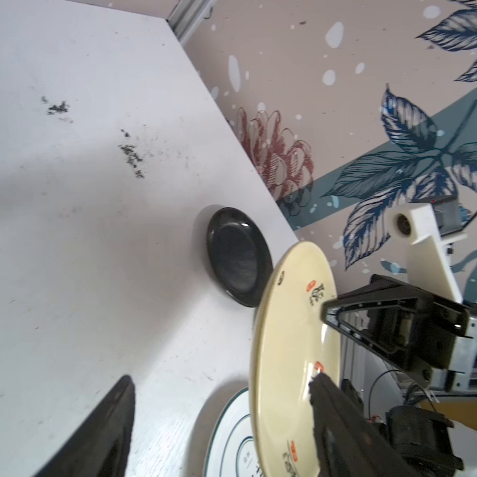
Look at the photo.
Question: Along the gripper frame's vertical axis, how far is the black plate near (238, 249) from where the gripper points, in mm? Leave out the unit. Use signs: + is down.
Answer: +129

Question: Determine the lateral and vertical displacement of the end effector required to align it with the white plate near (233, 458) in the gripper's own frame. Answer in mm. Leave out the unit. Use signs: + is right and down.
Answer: [+14, +251]

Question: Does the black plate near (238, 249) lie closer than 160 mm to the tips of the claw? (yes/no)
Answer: no

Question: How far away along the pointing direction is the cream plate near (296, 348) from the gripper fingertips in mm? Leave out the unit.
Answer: 79

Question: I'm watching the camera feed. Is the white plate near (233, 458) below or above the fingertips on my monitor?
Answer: below

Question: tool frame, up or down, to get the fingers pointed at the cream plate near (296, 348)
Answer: down

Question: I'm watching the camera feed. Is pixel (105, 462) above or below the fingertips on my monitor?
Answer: below

